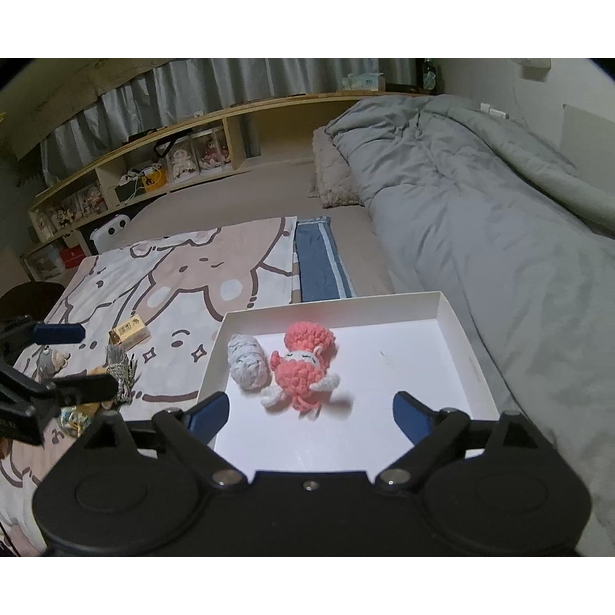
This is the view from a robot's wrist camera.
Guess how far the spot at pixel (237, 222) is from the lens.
76 cm.
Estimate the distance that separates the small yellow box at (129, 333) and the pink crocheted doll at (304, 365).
34 cm.
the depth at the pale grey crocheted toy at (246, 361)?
35 cm.
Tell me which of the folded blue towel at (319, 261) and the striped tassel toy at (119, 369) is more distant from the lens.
The folded blue towel.
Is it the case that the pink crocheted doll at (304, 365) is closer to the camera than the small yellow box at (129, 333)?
Yep.
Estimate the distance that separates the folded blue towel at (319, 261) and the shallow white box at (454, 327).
30 cm.
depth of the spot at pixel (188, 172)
112 cm.
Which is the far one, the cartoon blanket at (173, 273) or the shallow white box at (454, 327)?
The cartoon blanket.
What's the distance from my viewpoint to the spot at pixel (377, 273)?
54 cm.
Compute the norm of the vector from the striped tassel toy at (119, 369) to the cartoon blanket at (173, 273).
29 cm.
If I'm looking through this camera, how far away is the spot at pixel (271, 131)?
115 cm.
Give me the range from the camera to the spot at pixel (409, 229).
48 cm.
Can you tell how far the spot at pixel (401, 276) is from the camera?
48 cm.
